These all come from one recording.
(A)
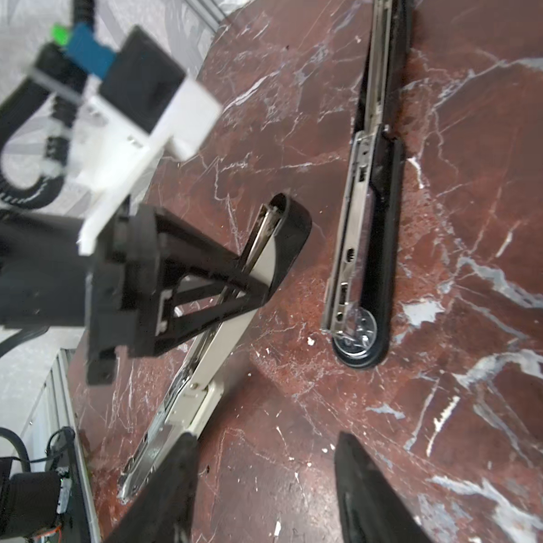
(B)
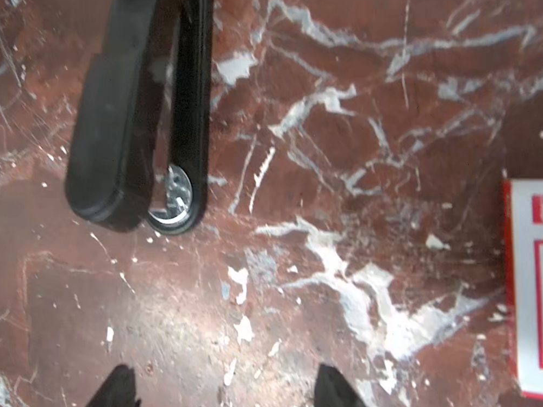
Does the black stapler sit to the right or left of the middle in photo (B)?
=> left
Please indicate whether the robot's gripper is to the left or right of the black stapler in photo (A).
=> left
